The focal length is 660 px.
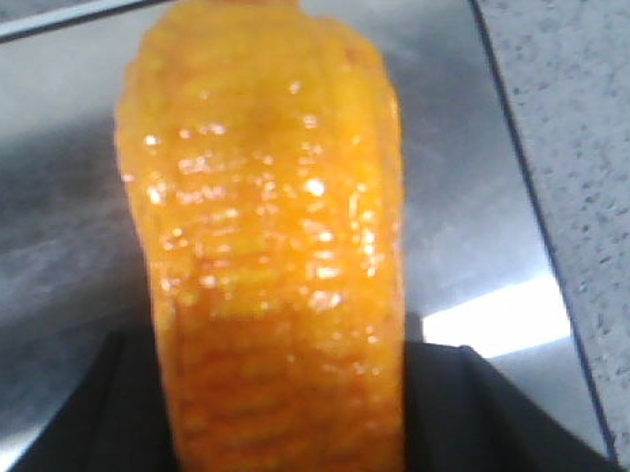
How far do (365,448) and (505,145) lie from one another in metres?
0.080

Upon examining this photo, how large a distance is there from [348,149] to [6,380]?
82mm

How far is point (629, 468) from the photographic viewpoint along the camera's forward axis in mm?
163

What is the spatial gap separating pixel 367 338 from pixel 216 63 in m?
0.042

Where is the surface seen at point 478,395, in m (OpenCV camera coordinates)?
(0.024, 0.023, 0.098)

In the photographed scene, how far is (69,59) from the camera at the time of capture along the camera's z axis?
0.424ft

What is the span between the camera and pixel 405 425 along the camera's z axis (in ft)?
0.322

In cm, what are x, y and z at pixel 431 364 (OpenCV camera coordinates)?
(1.8, 2.0, 10.6)

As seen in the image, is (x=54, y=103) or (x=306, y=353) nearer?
(x=306, y=353)

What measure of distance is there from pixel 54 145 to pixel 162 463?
0.070 m

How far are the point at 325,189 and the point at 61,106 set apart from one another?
0.067 m

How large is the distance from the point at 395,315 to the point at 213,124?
1.47 inches

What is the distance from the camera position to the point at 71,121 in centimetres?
12.9

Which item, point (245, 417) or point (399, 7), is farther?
point (399, 7)

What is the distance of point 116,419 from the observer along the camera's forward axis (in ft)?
0.293

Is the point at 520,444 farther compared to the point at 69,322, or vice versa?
the point at 69,322

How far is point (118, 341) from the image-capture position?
0.108 meters

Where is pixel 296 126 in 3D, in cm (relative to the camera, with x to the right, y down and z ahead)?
(-0.2, -1.4, 8.6)

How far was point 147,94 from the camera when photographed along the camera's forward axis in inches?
3.43

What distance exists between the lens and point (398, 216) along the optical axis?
0.320ft

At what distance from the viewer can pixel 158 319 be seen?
90mm
